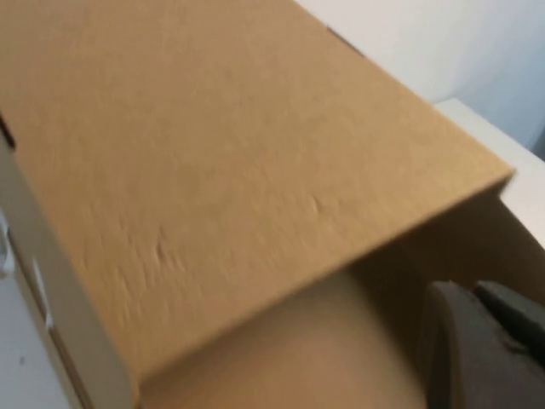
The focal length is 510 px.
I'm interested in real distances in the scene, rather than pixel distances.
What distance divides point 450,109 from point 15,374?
0.77m

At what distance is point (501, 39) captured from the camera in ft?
2.81

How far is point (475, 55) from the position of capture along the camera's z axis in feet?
2.82

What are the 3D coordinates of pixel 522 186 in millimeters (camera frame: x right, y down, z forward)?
(385, -38, 786)

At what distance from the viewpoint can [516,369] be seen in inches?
3.01

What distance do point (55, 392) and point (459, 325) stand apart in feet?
1.49

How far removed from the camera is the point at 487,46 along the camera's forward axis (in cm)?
85.5

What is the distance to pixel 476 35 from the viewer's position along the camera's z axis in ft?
2.70

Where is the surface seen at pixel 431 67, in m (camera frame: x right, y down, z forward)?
(0.264, -0.231, 0.835)

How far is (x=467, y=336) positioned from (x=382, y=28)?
71.1 cm

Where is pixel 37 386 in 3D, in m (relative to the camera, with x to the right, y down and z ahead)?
(-0.205, 0.156, 0.463)

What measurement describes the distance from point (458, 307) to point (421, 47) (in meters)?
0.77

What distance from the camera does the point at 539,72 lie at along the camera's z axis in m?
0.98

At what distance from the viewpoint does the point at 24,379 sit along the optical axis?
46.6cm

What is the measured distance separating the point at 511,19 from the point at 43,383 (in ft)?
2.73

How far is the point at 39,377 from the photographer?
46.9 cm

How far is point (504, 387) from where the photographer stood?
7.1 cm
